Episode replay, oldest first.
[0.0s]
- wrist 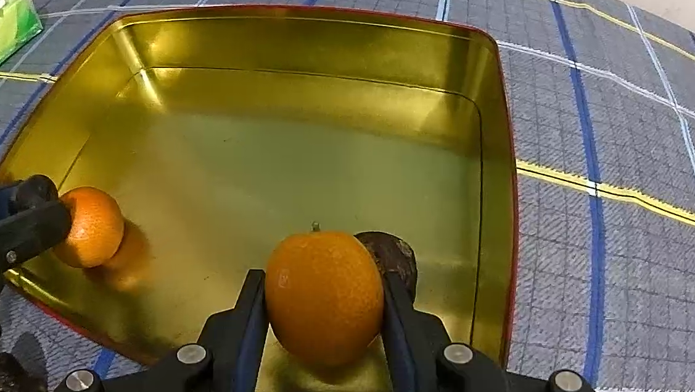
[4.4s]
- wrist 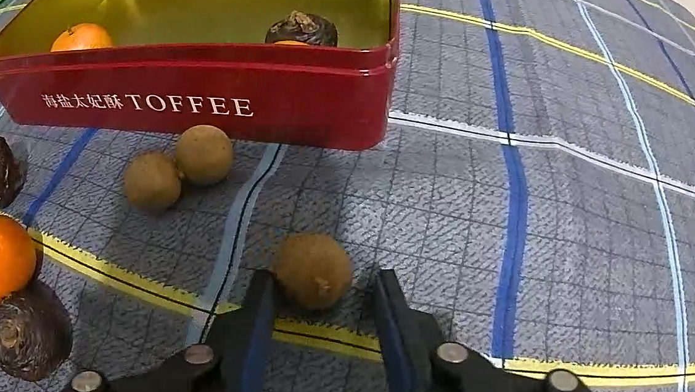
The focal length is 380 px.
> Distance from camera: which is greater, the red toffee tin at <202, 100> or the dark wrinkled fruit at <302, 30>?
the dark wrinkled fruit
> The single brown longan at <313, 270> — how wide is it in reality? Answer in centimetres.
2.3 cm
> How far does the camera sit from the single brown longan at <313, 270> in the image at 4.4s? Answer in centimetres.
11.4 cm
